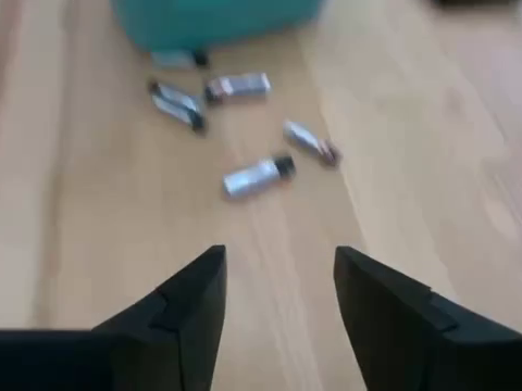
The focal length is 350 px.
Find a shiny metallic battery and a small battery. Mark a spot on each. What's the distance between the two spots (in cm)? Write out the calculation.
Shiny metallic battery: pixel (297, 134), depth ≈ 25.2 cm
Small battery: pixel (275, 168), depth ≈ 23.5 cm
Gap across the image ≈ 3.1 cm
Depth gap = 25.2 - 23.5 = 1.7 cm
Total distance = √(gap across the image² + depth gap²) = √(3.1² + 1.7²) = 3.5 cm
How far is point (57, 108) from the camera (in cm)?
25.8
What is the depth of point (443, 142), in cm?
27.0
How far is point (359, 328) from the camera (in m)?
0.087
